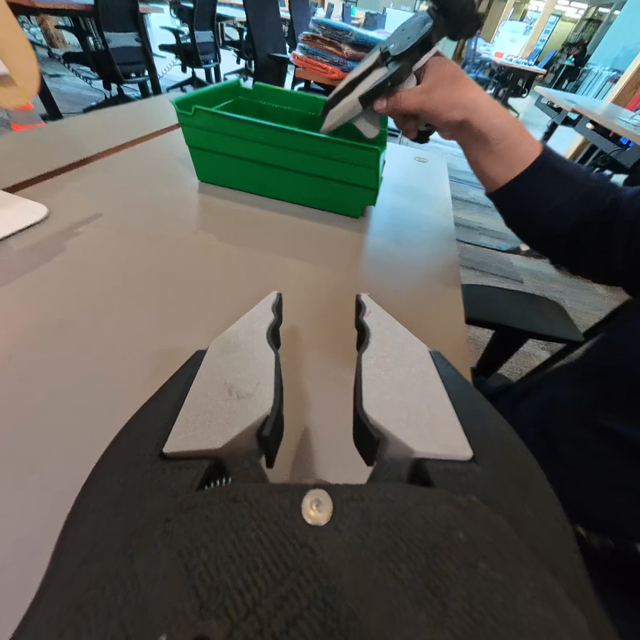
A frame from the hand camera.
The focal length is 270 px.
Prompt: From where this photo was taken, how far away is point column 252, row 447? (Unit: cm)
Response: Point column 252, row 447 sits 6.8 centimeters from the camera.

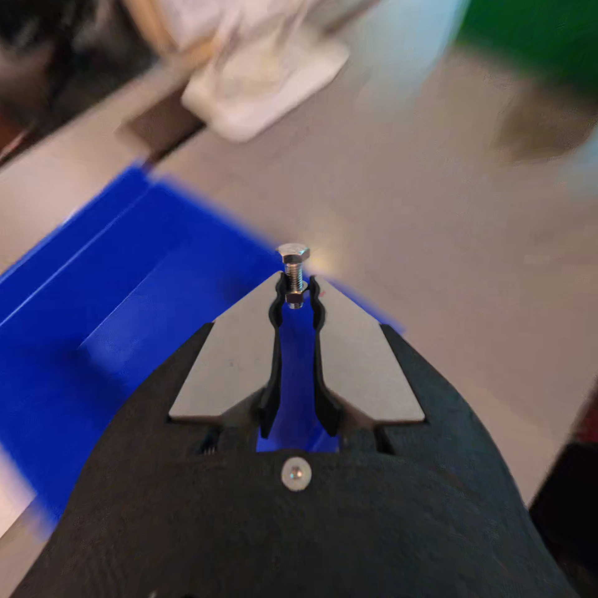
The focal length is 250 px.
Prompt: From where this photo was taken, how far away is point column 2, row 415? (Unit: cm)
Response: Point column 2, row 415 sits 17.7 centimeters from the camera.

